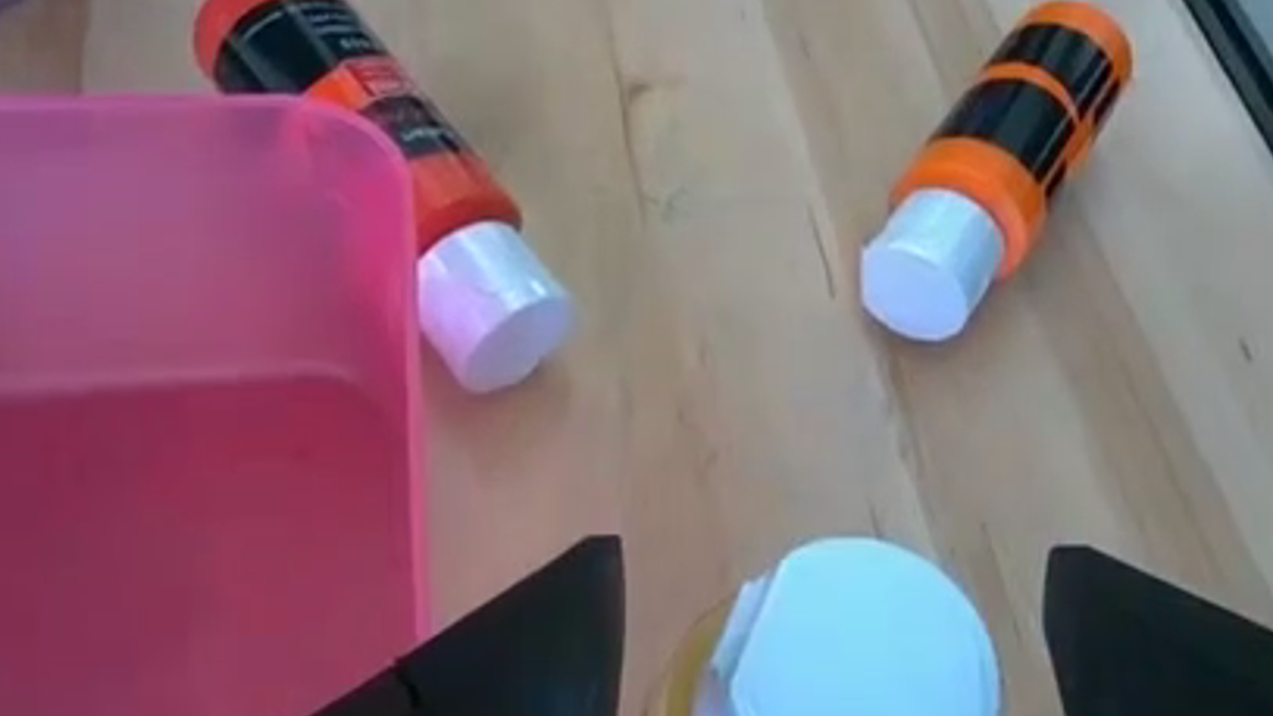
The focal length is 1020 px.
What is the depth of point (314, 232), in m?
0.179
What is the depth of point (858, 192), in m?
0.252
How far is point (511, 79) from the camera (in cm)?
24.8
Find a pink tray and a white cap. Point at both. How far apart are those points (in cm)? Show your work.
Pink tray: at (82, 336), depth ≈ 18.5 cm
White cap: at (492, 292), depth ≈ 18.7 cm
Offset in the image plane ≈ 7.6 cm
Depth offset = 18.7 − 18.5 = 0.2 cm
Distance = √(offset in the image plane² + depth offset²) = √(7.6² + 0.2²) = 7.6 cm
